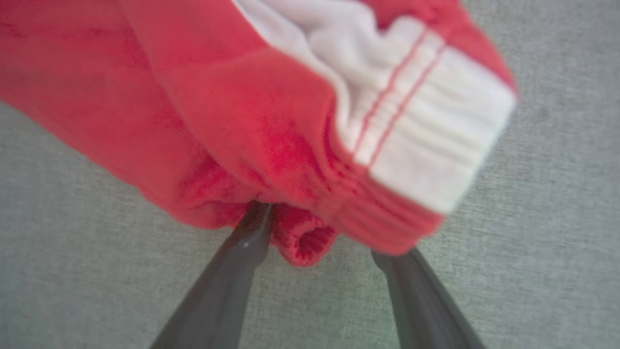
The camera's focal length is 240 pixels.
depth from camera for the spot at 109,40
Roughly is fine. Approx. 9 cm
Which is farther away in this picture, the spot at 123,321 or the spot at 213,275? The spot at 123,321
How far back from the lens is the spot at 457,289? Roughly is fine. Approx. 9 cm
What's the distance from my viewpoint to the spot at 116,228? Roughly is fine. Approx. 10 cm
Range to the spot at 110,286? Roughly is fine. Approx. 10 cm
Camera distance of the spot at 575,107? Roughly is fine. Approx. 9 cm
